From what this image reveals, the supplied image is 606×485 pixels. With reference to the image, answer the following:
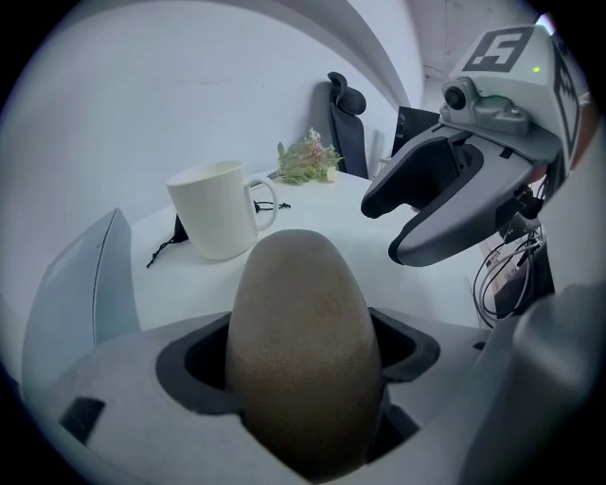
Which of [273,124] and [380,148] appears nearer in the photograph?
[273,124]

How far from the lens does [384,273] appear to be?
14.7 cm

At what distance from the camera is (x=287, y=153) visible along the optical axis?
13.10 inches

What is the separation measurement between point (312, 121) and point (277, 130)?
21.2 centimetres

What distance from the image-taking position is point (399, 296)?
12.4cm

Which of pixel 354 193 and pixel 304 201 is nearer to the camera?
pixel 304 201

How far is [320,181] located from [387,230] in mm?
234

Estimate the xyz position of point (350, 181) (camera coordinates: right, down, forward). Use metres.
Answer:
(0.139, -0.175, 0.390)

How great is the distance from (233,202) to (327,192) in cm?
23.7

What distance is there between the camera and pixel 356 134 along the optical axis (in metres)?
0.639

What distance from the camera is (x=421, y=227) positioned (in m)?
0.061

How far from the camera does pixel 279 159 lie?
0.337 meters

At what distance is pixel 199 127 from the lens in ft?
0.868

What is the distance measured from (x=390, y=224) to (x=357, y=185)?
192mm

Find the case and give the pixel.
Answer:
[300,341]

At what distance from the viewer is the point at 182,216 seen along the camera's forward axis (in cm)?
11.1

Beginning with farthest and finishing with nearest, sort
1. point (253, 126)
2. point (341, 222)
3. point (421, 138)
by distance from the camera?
point (253, 126) > point (341, 222) > point (421, 138)

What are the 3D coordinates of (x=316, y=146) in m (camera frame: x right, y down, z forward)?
(0.035, -0.251, 0.338)
